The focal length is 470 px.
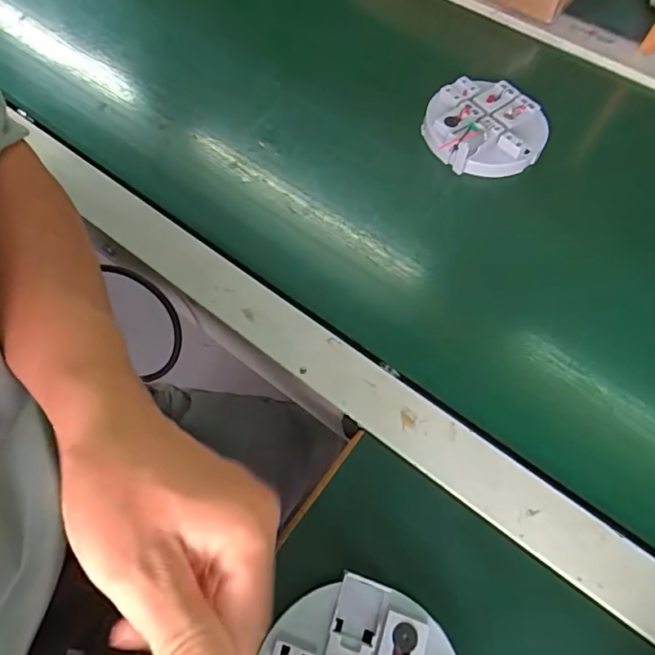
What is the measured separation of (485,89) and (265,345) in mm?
307

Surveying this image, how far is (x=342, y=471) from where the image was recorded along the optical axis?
285 mm

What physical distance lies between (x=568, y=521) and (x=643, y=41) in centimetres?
48.3

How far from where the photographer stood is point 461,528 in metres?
0.272

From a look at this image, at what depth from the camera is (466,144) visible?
382 mm

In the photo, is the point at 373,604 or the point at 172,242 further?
the point at 172,242

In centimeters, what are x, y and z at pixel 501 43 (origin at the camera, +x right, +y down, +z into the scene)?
(18.5, -30.2, 50.1)

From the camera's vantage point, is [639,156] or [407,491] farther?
[639,156]

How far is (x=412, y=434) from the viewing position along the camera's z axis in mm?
290

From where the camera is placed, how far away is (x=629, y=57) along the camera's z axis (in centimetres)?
47.2

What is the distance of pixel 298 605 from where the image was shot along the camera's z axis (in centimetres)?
24.0

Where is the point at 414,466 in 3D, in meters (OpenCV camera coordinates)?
(0.052, 0.084, 0.284)

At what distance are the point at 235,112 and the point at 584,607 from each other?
968 millimetres

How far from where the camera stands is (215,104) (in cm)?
97.5

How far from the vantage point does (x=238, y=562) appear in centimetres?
18.7

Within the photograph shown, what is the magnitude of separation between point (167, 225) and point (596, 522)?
34.8cm

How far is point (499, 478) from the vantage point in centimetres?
28.1

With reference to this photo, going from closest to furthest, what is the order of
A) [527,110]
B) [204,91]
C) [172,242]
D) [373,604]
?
[373,604] < [172,242] < [527,110] < [204,91]

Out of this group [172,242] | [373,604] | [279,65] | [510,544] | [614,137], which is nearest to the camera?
[373,604]

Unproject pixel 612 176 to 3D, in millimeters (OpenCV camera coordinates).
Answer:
(338, -180, 559)

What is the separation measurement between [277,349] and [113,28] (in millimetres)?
992

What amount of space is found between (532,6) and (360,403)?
0.459m

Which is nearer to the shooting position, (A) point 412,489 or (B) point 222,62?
(A) point 412,489
